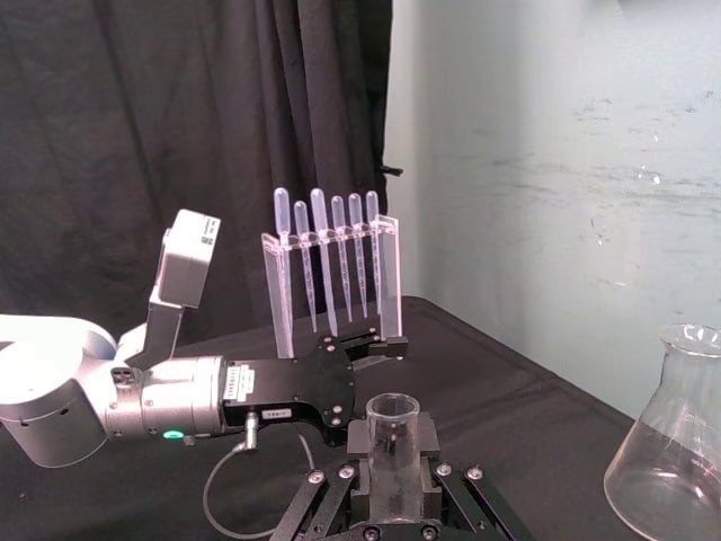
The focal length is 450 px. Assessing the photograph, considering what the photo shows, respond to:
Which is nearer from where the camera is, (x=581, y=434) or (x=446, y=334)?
(x=581, y=434)

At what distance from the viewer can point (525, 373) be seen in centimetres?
54.9

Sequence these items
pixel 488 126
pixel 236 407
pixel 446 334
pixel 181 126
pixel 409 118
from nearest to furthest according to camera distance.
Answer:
pixel 236 407 < pixel 446 334 < pixel 488 126 < pixel 181 126 < pixel 409 118

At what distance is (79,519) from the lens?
381 millimetres

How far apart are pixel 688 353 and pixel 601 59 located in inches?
23.13

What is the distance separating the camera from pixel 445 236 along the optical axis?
4.038ft

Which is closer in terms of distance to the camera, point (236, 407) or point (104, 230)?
point (236, 407)

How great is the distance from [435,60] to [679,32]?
0.61 metres

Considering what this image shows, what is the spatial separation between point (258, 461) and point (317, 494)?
326 millimetres

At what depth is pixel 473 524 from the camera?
0.426 ft

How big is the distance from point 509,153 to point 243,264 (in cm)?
72.1

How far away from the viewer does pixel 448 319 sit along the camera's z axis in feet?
2.34

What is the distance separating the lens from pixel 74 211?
1053 millimetres

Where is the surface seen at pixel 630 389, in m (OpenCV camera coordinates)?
(0.471, 0.198, 0.780)

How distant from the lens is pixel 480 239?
1091 mm

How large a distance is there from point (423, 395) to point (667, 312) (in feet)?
1.46

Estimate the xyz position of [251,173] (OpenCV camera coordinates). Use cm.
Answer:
(-28.0, -25.9, 109.7)

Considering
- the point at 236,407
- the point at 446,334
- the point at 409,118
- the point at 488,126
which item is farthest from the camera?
the point at 409,118

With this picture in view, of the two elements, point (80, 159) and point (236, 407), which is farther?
point (80, 159)

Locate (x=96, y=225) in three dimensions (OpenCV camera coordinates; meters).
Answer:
(-0.656, -0.127, 1.075)

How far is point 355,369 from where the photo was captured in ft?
1.91

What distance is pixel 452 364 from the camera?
582 millimetres

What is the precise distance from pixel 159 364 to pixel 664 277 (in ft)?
2.34
